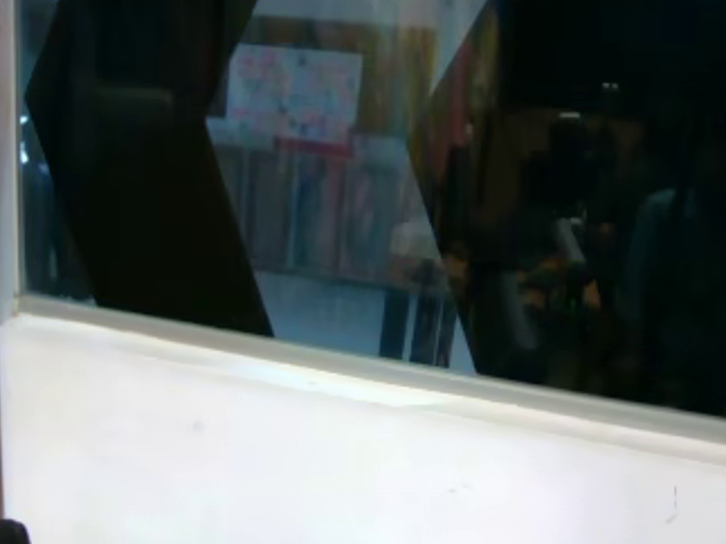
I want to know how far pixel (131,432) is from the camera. 0.78 meters
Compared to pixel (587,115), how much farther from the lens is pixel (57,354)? 0.15 meters
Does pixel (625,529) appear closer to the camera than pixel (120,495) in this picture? Yes
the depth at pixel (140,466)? 0.78 meters
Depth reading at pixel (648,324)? 0.65 meters
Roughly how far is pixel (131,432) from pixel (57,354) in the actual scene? 0.12 meters
